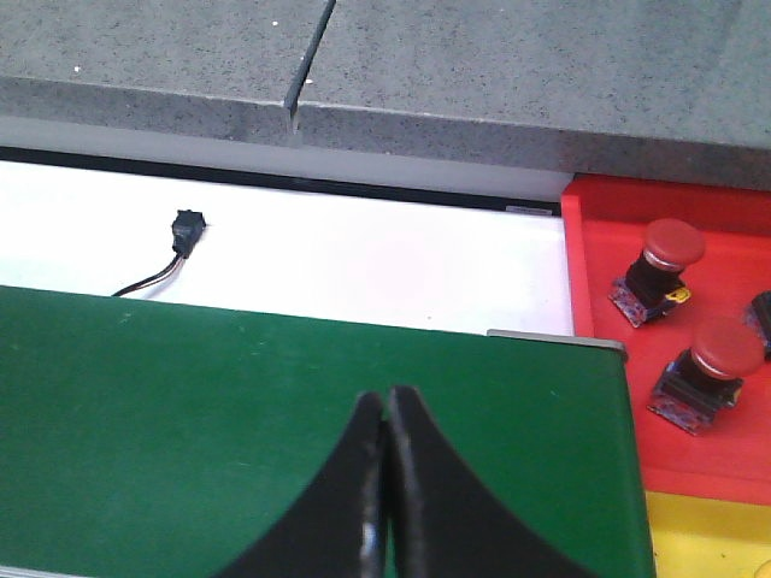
Is the part of the yellow tray at (x=705, y=538) lost if only the right half of the frame is kept? Return JSON.
=> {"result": "no"}
Does the yellow tray at (x=705, y=538) come before or after the image centre in a right-to-left scan? Return JSON.
=> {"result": "before"}
